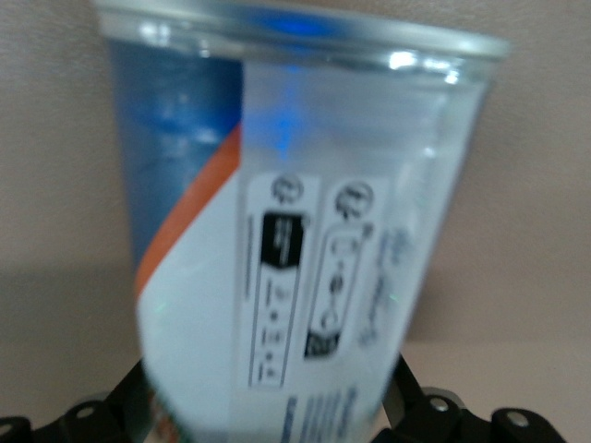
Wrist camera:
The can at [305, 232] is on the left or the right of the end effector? Right
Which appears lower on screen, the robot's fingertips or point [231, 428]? Point [231, 428]
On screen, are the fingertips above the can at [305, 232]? No
